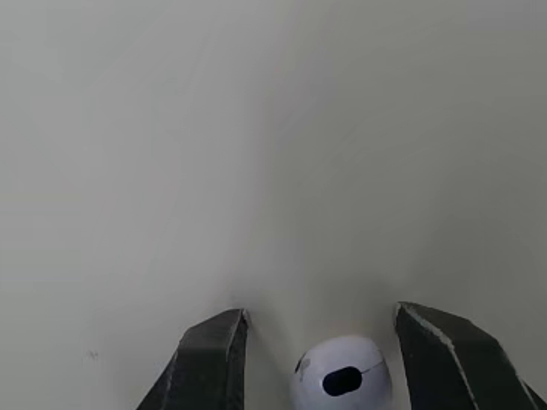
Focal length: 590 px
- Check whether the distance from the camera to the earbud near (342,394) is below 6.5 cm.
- No.
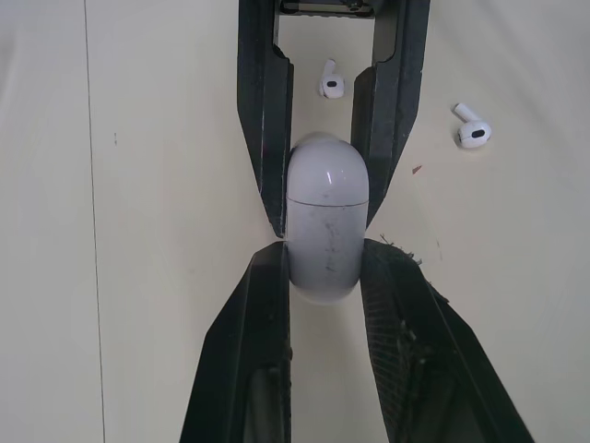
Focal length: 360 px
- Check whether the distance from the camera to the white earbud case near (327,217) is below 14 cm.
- Yes.
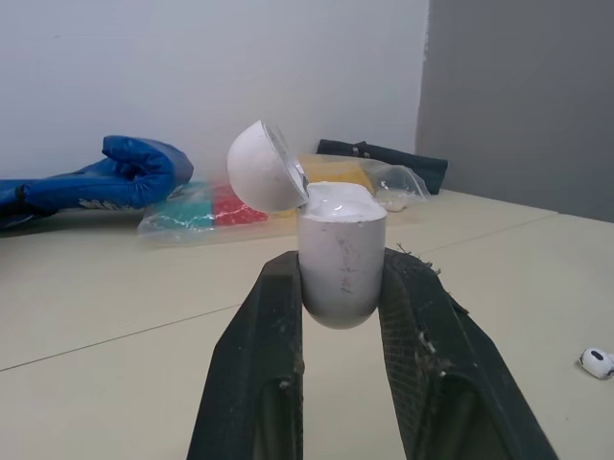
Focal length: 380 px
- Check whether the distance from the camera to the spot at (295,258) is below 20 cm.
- Yes.
